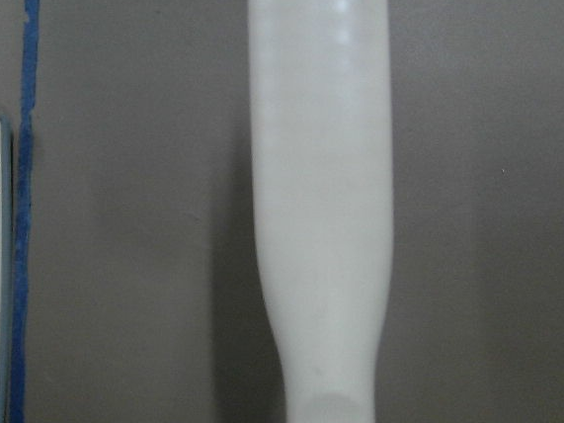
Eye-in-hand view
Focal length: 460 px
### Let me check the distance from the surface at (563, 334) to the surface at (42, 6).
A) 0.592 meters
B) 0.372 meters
B

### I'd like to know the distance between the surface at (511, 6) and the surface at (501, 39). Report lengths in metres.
0.020 meters

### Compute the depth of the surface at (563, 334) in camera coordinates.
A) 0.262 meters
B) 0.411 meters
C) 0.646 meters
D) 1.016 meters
A

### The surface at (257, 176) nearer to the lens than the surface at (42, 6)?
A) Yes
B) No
A

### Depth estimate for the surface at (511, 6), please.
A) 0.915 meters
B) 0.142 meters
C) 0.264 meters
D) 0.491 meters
C

